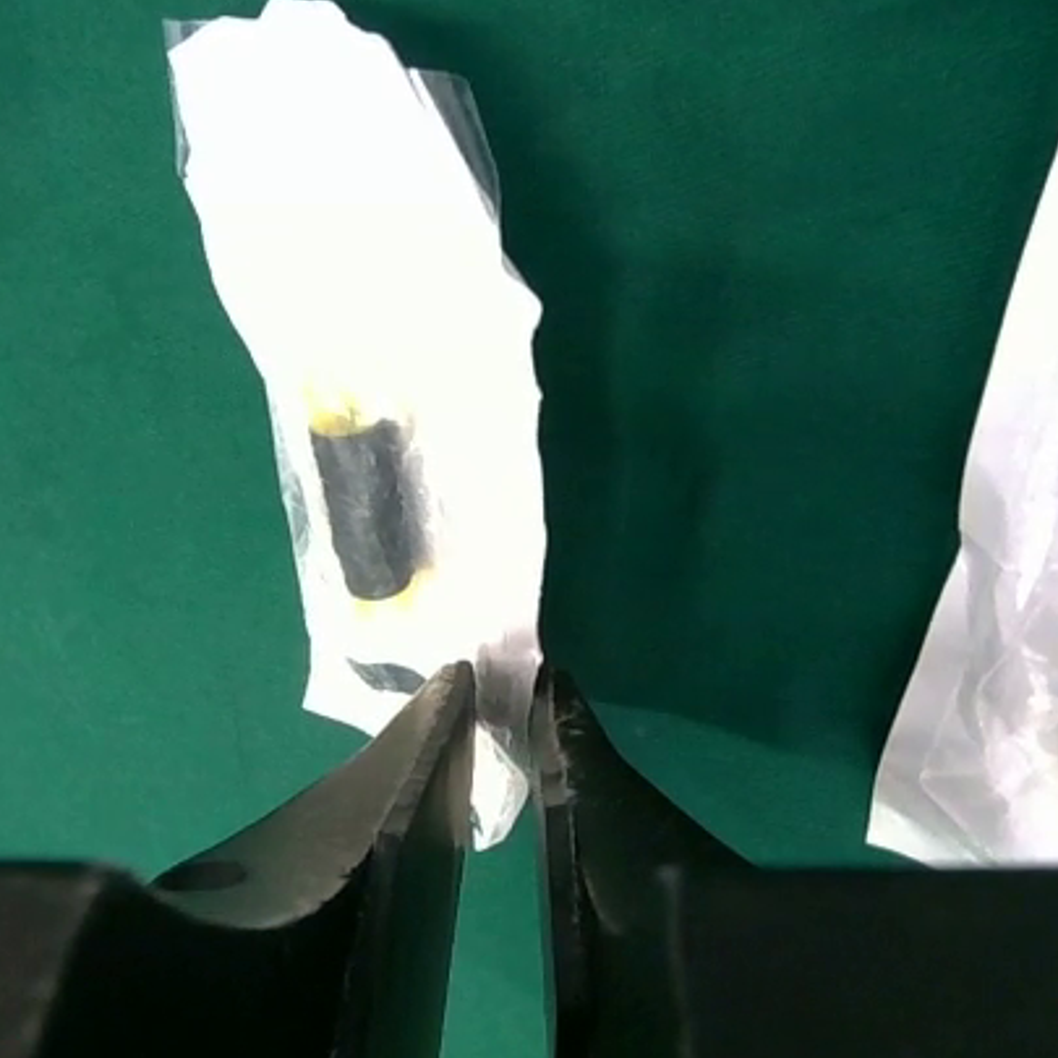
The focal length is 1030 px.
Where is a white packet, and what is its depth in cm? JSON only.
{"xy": [338, 173], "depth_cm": 11.2}
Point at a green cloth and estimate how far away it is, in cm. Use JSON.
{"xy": [6, 612], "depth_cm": 20.4}
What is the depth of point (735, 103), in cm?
10.3
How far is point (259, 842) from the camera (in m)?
0.08
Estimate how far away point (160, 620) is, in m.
0.19
